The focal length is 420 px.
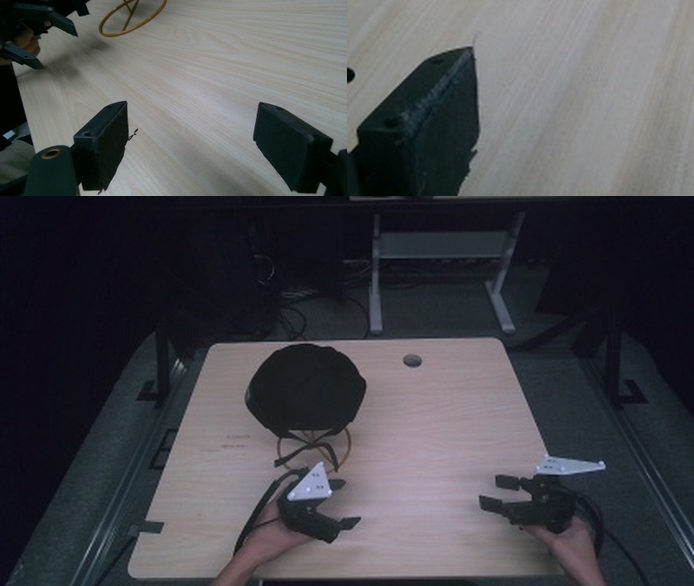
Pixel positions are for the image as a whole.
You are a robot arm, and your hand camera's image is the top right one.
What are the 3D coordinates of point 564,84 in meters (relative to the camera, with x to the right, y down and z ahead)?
(0.018, -0.006, 0.168)

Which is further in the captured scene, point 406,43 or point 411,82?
point 406,43

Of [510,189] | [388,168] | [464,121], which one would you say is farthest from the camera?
[510,189]

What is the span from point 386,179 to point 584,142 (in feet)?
0.306

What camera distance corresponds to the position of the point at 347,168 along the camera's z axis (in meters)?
0.070

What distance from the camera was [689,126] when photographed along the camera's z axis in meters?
0.153

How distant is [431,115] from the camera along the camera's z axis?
7.8 cm

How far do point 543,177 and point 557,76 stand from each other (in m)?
0.041

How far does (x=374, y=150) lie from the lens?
7.2 cm

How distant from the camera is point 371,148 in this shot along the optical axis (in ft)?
0.236

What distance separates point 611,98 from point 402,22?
0.098m

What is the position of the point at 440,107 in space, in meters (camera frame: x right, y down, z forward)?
(-0.014, 0.002, 0.082)

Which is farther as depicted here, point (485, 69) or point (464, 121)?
point (485, 69)

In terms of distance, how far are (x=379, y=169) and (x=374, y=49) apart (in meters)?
0.124

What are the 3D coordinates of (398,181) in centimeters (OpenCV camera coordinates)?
(-1.9, 1.3, 7.3)

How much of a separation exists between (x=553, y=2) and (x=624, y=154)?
0.256ft

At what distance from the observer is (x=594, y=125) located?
0.158 m

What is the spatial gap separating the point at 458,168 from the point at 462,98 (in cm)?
1.4

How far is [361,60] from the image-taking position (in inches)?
7.25

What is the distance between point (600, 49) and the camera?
17.4 cm

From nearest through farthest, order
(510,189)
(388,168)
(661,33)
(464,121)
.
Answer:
(388,168)
(464,121)
(510,189)
(661,33)

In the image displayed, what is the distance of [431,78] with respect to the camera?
0.086 metres

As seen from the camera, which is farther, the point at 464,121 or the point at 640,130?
the point at 640,130
